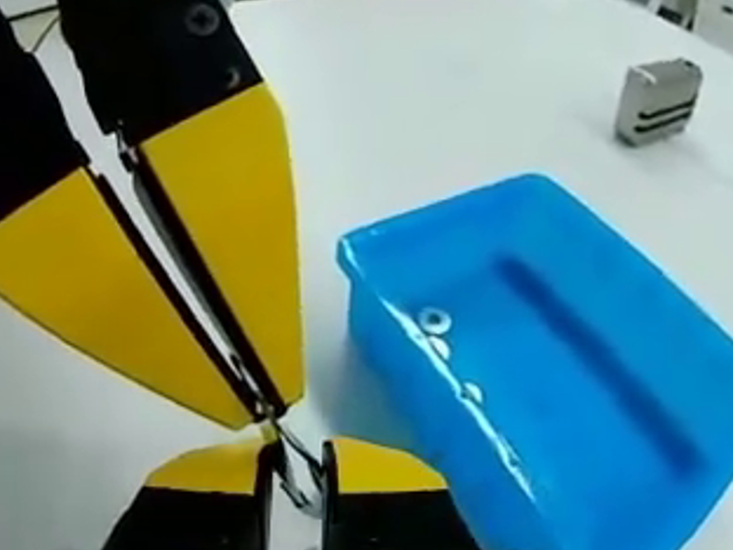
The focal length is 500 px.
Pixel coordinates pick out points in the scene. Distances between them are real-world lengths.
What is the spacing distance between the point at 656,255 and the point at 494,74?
278mm

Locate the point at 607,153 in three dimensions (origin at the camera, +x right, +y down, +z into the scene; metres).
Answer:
(0.206, -0.093, 0.377)

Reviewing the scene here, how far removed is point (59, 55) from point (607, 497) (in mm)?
659

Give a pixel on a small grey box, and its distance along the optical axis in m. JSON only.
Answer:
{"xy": [661, 97], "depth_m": 0.362}

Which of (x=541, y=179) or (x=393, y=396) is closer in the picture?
(x=393, y=396)

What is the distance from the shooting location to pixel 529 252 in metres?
0.259

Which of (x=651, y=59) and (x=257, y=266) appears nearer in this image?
(x=257, y=266)

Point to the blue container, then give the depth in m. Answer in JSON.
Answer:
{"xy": [616, 386], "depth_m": 0.214}

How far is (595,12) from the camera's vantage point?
0.771 meters

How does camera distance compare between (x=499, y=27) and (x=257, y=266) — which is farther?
(x=499, y=27)

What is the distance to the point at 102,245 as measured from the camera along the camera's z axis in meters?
0.058

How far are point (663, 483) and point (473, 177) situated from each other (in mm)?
232

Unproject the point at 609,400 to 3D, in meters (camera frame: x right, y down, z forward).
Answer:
(0.114, 0.062, 0.209)

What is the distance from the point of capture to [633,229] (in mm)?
307

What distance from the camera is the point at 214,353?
72 millimetres

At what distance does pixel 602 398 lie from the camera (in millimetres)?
210

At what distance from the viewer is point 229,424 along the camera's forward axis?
0.075 m

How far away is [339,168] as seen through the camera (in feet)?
1.084

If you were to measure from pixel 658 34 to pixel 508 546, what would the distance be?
0.922 m
